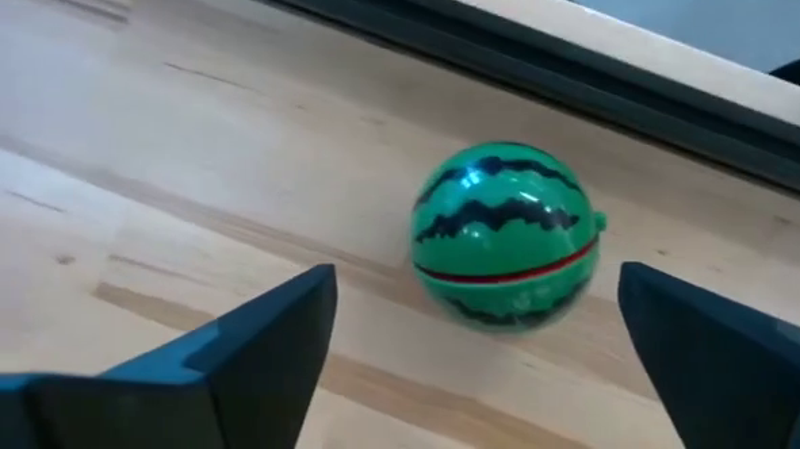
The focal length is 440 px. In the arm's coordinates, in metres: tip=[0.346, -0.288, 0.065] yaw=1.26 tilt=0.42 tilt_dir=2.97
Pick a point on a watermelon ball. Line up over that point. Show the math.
Watermelon ball: at (508, 234)
Where the gripper would land: (481, 278)
Gap right in the picture ≈ 0.008 m
Gap up in the picture ≈ 0.012 m
Picture right, in the arm's axes = (cos(yaw), sin(yaw)) = (cos(1.26), sin(1.26)) = (0.306, 0.952)
Picture up, in the arm's axes = (-sin(yaw), cos(yaw)) = (-0.952, 0.306)
Move = gap right × picture right + gap up × picture up = 0.008 × (0.306, 0.952) + 0.012 × (-0.952, 0.306) = (-0.009, 0.011) m
Target = tip + move = (0.346, -0.288) + (-0.009, 0.011) = (0.337, -0.277) m
Length of the move = √((-0.009)² + 0.011²) = 0.014 m
Lined up already (within 0.02 m)? 0.014 < 0.02, so yes
